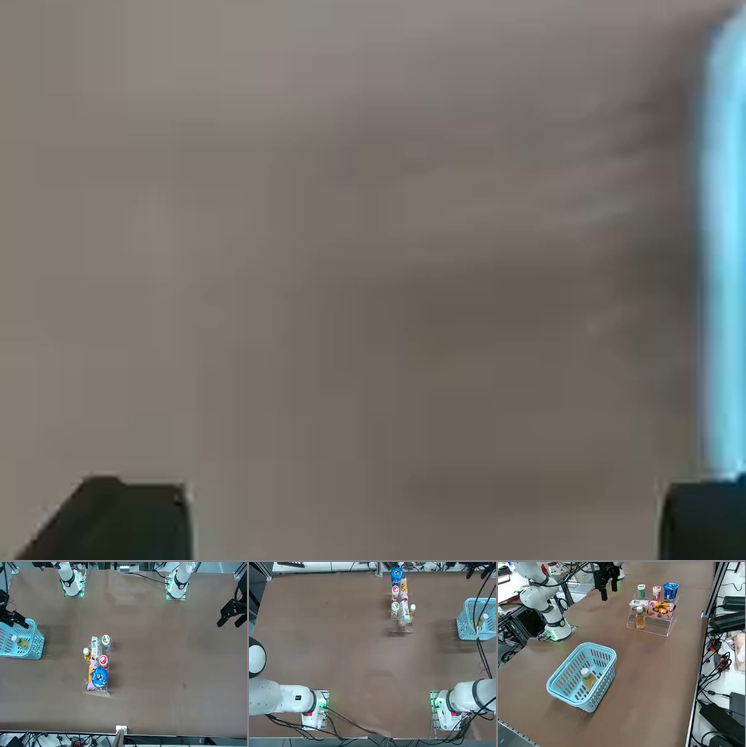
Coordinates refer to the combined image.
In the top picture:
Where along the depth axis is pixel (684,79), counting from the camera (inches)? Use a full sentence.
Pixel (684,79) appears at a camera distance of 21.1 in.

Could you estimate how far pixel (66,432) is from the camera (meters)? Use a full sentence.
Pixel (66,432) appears at a camera distance of 0.623 m.

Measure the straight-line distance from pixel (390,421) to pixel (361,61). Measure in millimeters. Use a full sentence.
The segment joining pixel (390,421) and pixel (361,61) has a length of 194 mm.

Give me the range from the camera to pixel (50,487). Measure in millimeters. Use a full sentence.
The z-distance from the camera to pixel (50,487) is 634 mm.

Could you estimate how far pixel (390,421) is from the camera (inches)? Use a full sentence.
Pixel (390,421) lies at roughly 23.9 in from the camera.

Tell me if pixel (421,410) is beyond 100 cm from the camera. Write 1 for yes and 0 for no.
0

